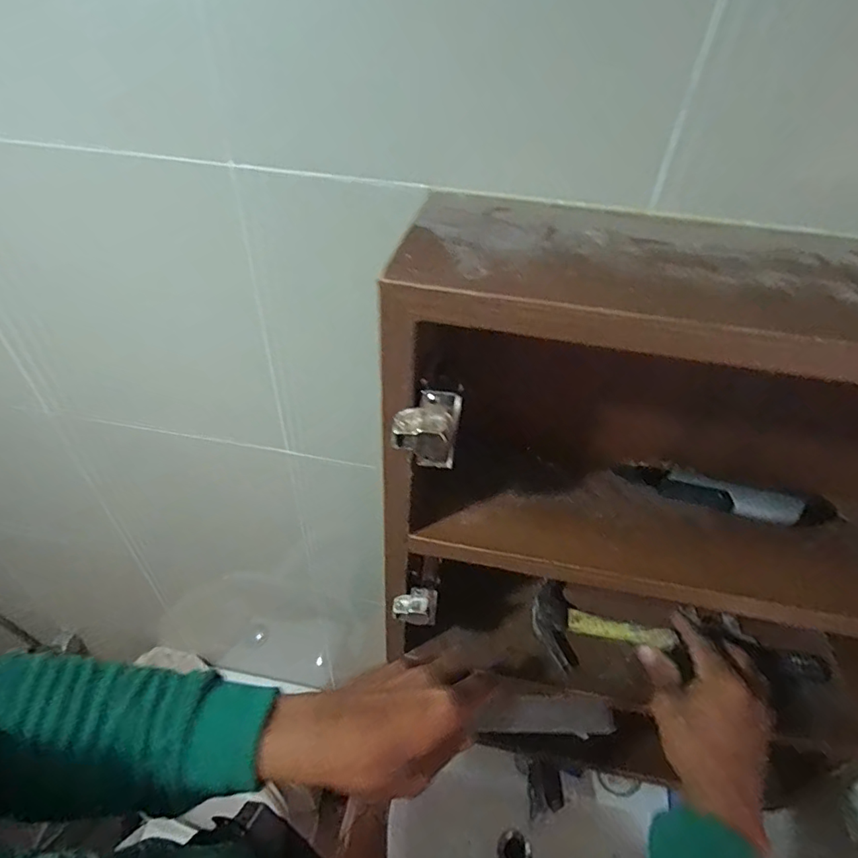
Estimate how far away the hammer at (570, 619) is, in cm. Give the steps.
Opposite edges: (534, 595), (675, 653)
Physical span across the view ~ 16.4 cm
Span in pixels = sqrt((675 - 534)**2 + (653 - 595)**2) = 152 px
Focal length ~ 500 px
Depth = focal length * physical span / span in pixels = 500 * 16.4 / 152 = 53.9 cm
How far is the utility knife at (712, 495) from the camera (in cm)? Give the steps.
Opposite edges: (612, 471), (839, 519)
Physical span across the view ~ 19.2 cm
Span in pixels = sqrt((839 - 612)**2 + (519 - 471)**2) = 232 px
Depth = focal length * physical span / span in pixels = 500 * 19.2 / 232 = 41.4 cm
